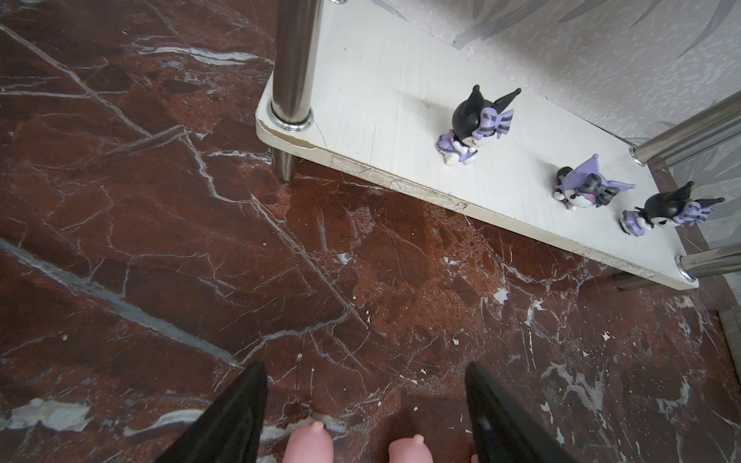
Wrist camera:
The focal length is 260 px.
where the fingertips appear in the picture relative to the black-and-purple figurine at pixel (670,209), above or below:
below
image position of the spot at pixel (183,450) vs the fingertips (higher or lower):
lower
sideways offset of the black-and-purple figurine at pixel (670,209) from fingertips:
right 0.288 m
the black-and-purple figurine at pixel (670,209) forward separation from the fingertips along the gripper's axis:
0.164 m
